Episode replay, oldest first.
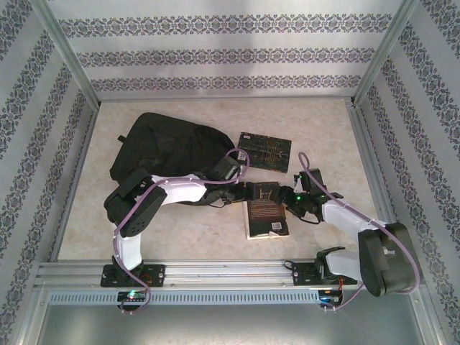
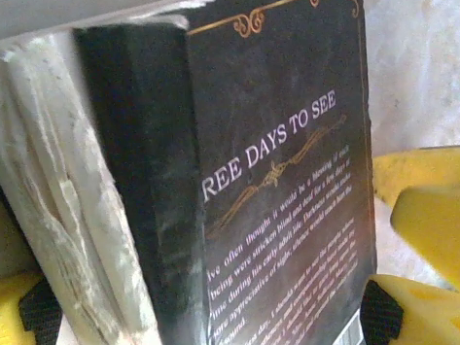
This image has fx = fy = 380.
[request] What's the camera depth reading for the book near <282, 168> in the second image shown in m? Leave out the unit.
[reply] 0.126
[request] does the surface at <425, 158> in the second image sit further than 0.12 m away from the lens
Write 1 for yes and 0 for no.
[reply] 1
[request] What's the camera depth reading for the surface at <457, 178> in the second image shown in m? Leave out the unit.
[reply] 0.185
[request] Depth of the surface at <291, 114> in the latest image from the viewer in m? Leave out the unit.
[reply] 0.124
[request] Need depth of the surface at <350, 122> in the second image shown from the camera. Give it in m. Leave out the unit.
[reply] 0.157
